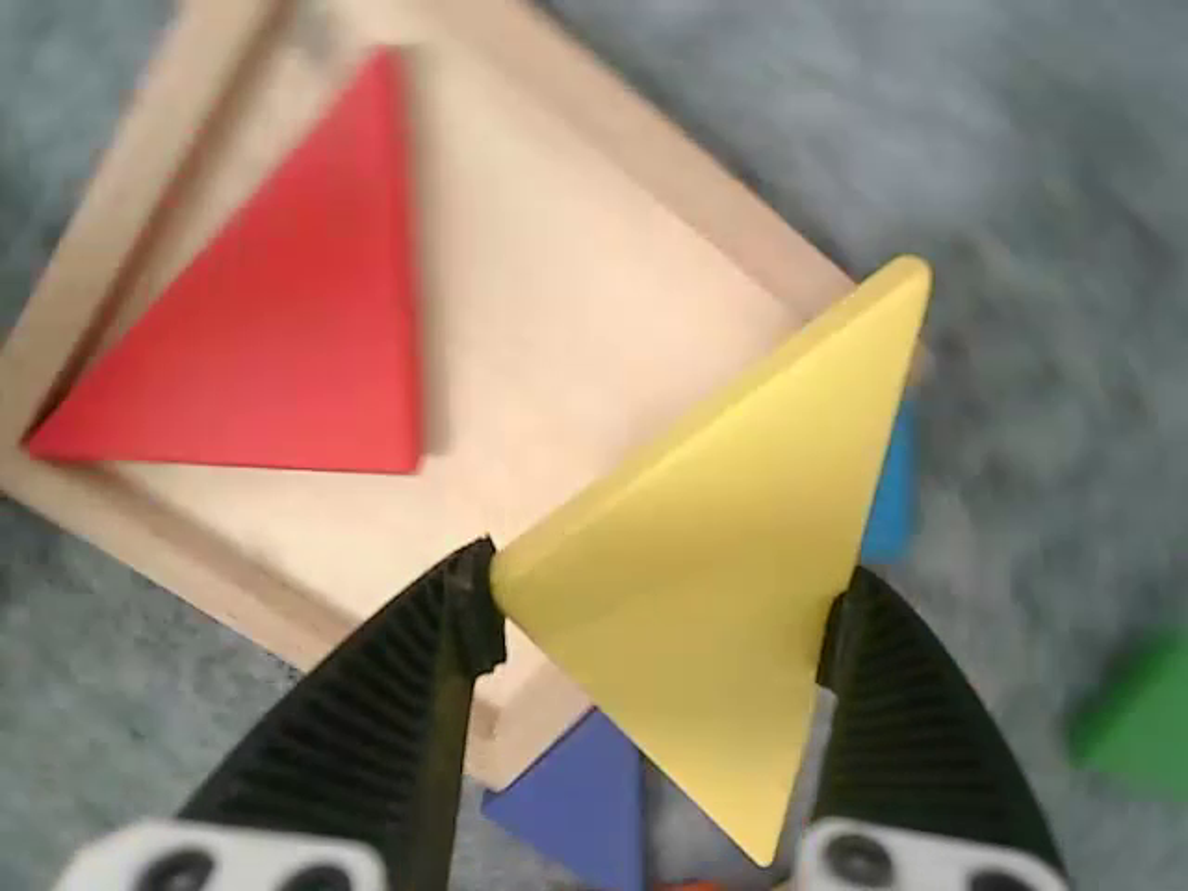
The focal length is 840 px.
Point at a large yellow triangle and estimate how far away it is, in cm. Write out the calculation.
Pixel: (715, 559)
Edge pixels: (585, 489), (857, 565)
Size in the image = √((857 - 585)² + (565 - 489)²) = 282 px
True size ≈ 4.0 cm
Depth = focal length · true size / size in the image = 840 · 4.0 / 282 = 11.9 cm
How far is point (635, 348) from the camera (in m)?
0.143
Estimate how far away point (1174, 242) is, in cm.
14.4
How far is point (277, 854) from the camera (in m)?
0.072
